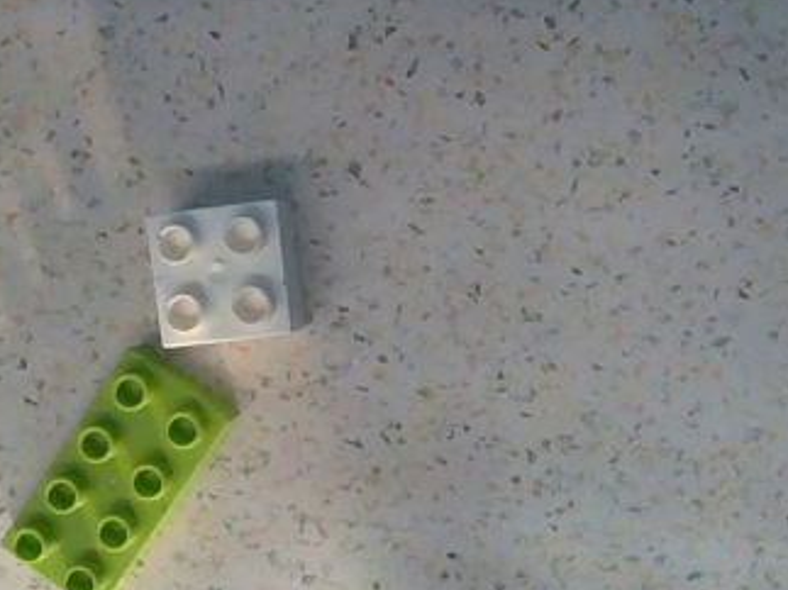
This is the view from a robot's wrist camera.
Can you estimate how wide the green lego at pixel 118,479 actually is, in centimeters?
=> That'd be about 3.0 cm.
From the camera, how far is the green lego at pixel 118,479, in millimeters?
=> I'd estimate 238 mm.
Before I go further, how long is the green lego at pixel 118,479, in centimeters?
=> I'd put the green lego at pixel 118,479 at 6.5 cm.
